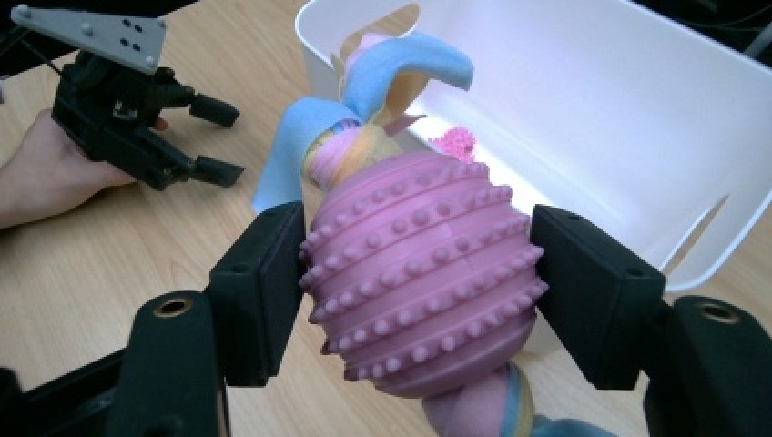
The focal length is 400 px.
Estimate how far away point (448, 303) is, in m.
0.073
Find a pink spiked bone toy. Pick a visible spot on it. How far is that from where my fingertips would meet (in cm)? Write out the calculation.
Where the fingertips would meet: at (416, 241), depth ≈ 11.2 cm
Pink spiked bone toy: at (425, 286), depth ≈ 7.4 cm
Forward = object depth - fingertip depth = 7.4 - 11.2 = -3.8 cm
Right of the fingertips ≈ -0.1 cm
Down from the fingertips ≈ 0.6 cm
Total distance = √(forward² + right² + down²) = √((-3.8)² + (-0.1)² + 0.6²) = 3.8 cm
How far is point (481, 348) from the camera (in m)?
0.076
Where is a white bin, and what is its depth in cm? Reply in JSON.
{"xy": [614, 110], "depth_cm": 29.5}
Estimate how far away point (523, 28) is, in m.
0.315
